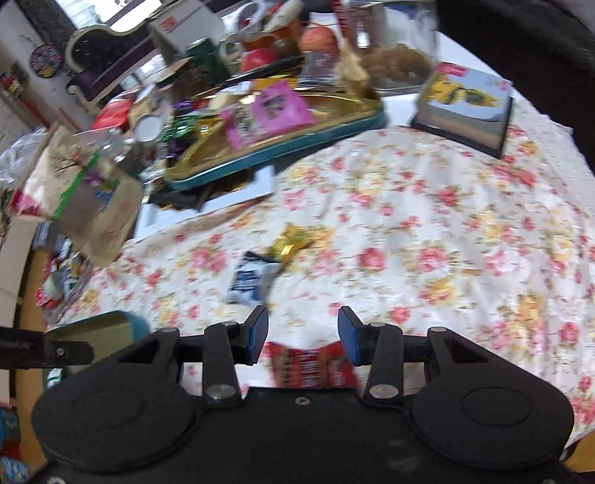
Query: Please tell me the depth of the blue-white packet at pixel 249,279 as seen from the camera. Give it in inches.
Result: 10.2 inches, roughly.
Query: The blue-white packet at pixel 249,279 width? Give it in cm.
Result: Somewhere near 3.8 centimeters.
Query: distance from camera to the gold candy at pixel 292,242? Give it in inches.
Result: 11.1 inches, roughly.
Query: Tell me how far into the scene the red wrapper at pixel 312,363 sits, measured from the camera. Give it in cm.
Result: The camera is 20.0 centimeters from the red wrapper at pixel 312,363.
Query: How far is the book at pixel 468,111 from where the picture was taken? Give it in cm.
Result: About 25.5 centimeters.
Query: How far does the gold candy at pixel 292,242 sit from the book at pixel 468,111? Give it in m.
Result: I'd say 0.256 meters.
